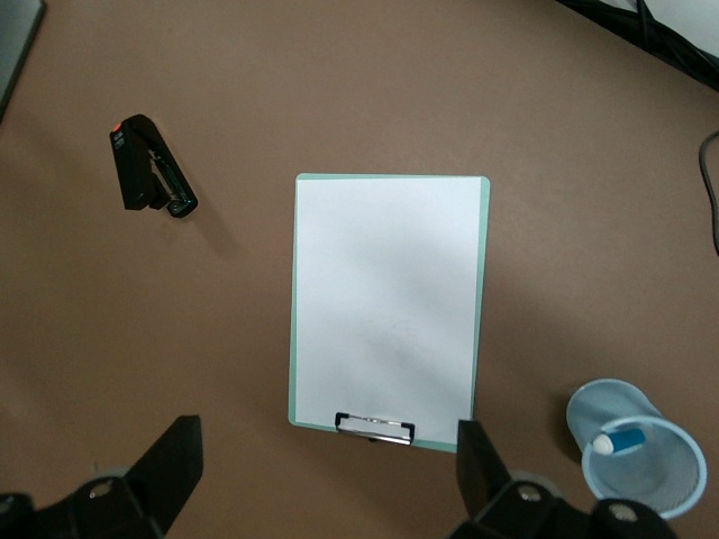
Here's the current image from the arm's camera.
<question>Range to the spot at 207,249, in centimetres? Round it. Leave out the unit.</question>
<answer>56</answer>
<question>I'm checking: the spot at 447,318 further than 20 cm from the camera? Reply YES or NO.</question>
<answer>YES</answer>
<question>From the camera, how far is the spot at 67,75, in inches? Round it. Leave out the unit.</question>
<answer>24</answer>
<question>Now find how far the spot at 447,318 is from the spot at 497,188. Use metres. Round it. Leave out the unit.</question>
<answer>0.15</answer>
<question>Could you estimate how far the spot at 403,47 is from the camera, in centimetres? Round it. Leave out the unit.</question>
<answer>48</answer>
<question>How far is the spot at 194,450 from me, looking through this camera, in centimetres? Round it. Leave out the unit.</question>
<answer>14</answer>
